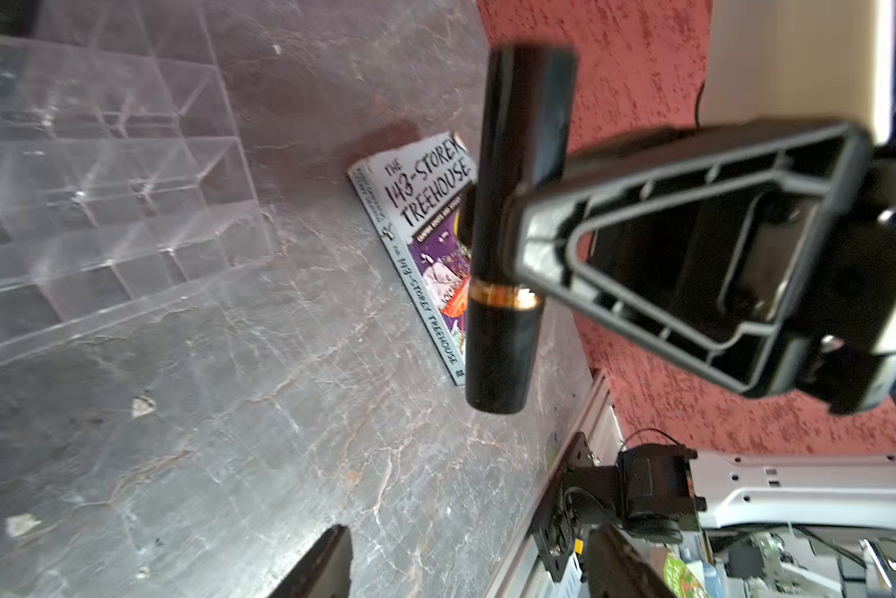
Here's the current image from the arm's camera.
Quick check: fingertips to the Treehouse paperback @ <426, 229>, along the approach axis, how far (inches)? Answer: approximately 10.3 inches
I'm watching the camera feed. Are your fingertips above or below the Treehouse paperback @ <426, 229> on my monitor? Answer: below
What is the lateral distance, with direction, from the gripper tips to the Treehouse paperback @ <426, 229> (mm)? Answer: 37 millimeters to the left
